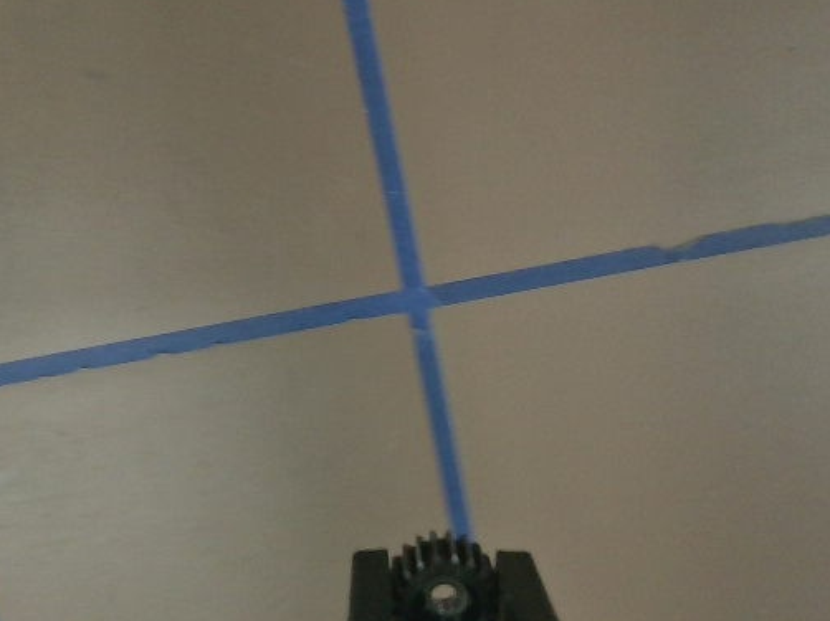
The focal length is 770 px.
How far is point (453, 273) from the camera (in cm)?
33.4
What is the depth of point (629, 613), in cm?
38.5
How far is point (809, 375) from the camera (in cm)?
35.0
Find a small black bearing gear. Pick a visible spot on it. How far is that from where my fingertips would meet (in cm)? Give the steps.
Where the fingertips would meet: at (441, 598), depth ≈ 16.0 cm
Small black bearing gear: at (442, 573), depth ≈ 14.5 cm
Ahead = object depth - fingertip depth = 14.5 - 16.0 = -1.5 cm
Right of the fingertips ≈ -0.1 cm
Down from the fingertips ≈ -1.0 cm
Straight-line distance = √(ahead² + right² + down²) = √((-1.5)² + (-0.1)² + (-1.0)²) = 1.8 cm
